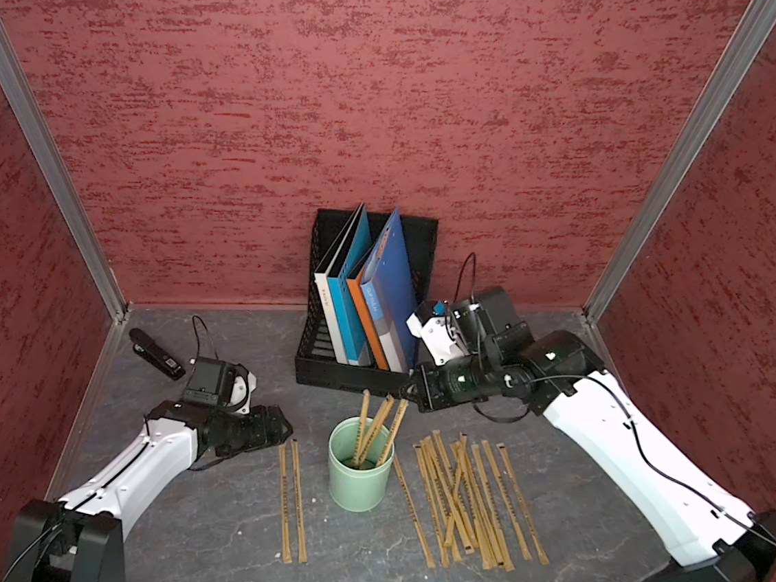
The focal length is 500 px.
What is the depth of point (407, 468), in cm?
96.4
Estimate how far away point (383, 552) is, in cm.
86.1
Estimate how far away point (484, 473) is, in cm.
95.1
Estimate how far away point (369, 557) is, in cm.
85.8
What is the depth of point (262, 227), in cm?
107.7
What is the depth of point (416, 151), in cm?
94.1
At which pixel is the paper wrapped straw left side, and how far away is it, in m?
(302, 558), 0.855 m
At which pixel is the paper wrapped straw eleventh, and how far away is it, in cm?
(468, 546), 85.0 cm
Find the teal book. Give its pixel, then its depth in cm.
(348, 301), 89.6 cm
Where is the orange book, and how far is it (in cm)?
(355, 284), 86.7 cm
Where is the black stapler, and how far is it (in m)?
(143, 343), 1.110 m
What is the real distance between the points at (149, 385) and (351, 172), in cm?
61.7
